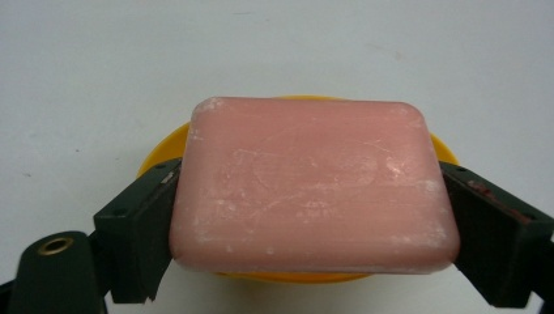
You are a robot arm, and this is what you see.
[request] What's the grasp width for the pink soap bar at 312,194?
A. 2.9 centimetres
B. 4.9 centimetres
[reply] B.
[request] Whats the length of the pink soap bar at 312,194
A. 7.2 centimetres
B. 11.6 centimetres
[reply] A.
[request] How much distance separates the camera from the pink soap bar at 312,194?
A. 12.2 centimetres
B. 7.3 centimetres
C. 4.3 centimetres
D. 2.6 centimetres
[reply] B.
